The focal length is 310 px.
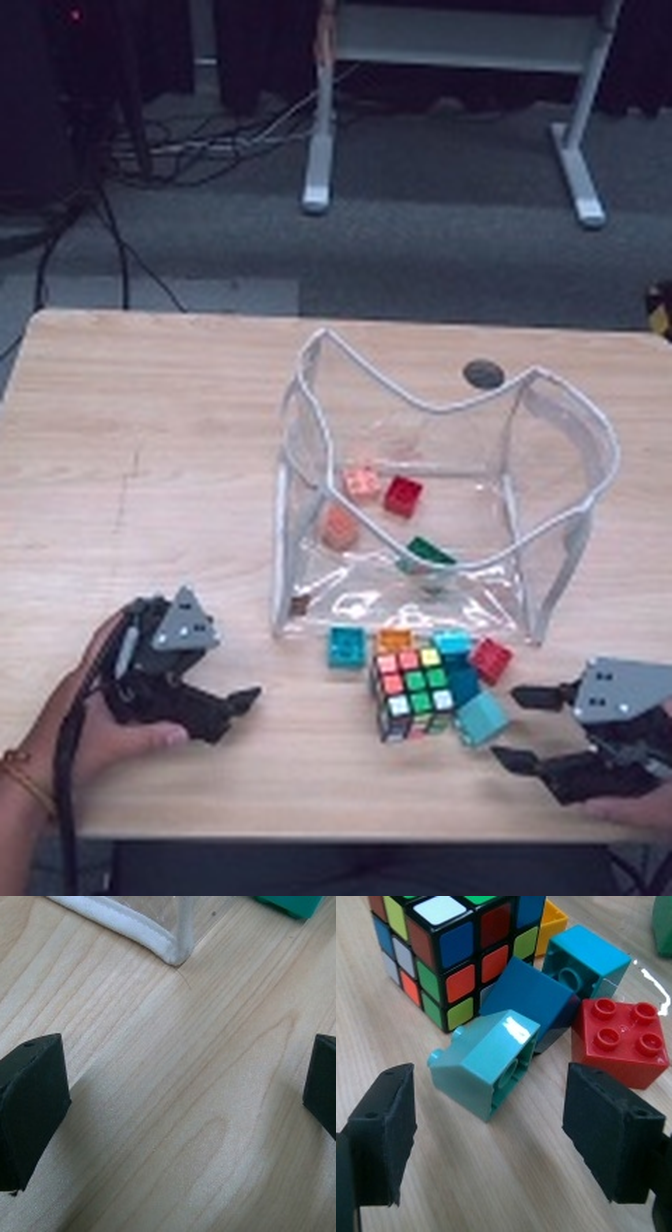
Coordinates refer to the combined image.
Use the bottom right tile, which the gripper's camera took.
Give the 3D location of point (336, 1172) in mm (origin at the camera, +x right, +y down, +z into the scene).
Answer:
(-31, 20, 52)

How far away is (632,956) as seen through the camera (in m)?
0.19

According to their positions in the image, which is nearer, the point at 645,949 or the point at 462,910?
the point at 462,910

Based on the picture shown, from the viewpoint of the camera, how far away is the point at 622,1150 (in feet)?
0.23

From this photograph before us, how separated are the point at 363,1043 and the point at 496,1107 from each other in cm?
7.1

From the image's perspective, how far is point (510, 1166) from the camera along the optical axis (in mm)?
116

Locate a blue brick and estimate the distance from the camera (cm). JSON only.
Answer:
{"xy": [528, 994], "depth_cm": 12.9}

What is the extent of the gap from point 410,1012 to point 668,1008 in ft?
0.43

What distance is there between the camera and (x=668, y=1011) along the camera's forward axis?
16.6 cm

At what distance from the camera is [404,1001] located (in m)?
0.15

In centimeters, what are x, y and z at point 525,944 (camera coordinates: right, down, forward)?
(0.9, -5.4, 13.8)

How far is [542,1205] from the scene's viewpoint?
110 millimetres

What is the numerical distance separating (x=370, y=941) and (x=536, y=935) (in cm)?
10.7

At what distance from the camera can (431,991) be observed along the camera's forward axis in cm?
12.8

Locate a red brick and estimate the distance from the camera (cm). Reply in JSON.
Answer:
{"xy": [622, 1039], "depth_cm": 12.9}

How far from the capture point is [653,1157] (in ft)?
0.23

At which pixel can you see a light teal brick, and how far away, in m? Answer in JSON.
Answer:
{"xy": [486, 1064], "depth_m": 0.102}

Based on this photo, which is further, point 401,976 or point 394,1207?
point 401,976

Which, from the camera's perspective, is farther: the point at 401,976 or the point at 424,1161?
the point at 401,976
